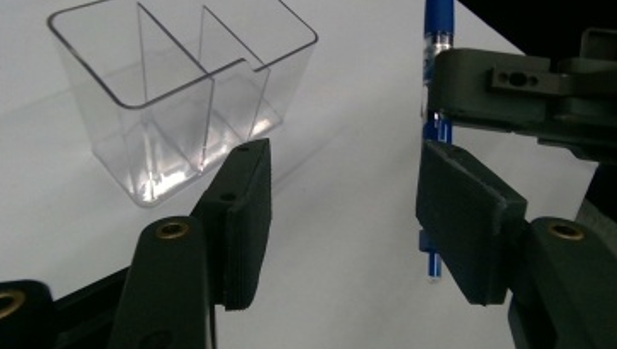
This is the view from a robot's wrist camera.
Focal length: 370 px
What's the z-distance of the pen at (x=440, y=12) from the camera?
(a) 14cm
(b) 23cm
a
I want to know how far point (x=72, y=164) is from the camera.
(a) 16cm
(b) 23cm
b
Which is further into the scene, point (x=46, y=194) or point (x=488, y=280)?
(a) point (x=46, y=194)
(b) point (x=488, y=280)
a
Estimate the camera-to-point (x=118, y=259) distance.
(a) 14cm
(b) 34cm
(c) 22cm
c
